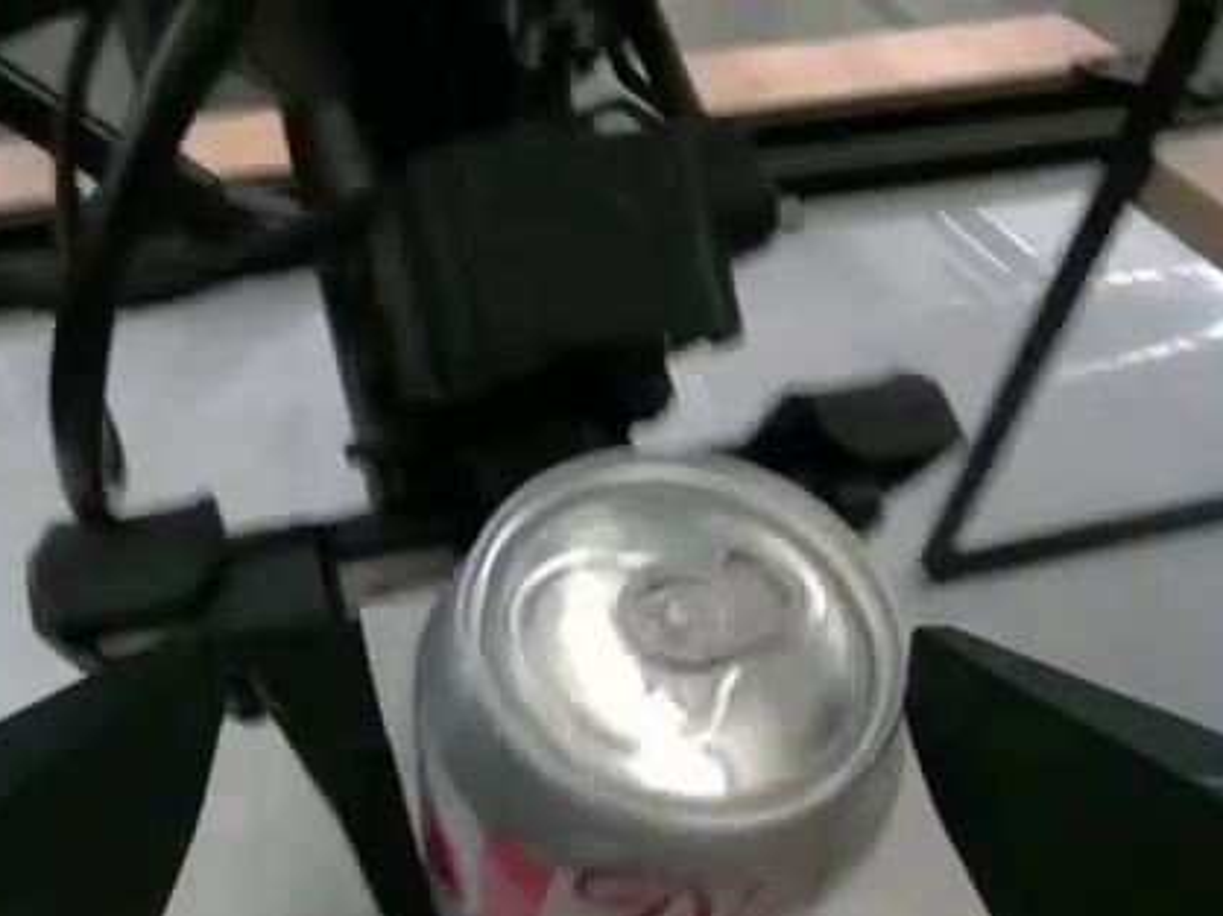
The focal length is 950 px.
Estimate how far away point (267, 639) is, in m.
0.152
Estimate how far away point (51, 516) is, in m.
0.353
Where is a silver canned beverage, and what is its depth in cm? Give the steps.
Location: (662, 648)
Opposite edges: (420, 717), (899, 743)
Apparent span = √((899 − 420)² + (743 − 717)²) = 480 px
Actual span ≈ 5.4 cm
Distance = focal length × actual span / apparent span = 950 × 5.4 / 480 = 10.7 cm
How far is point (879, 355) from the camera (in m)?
0.388
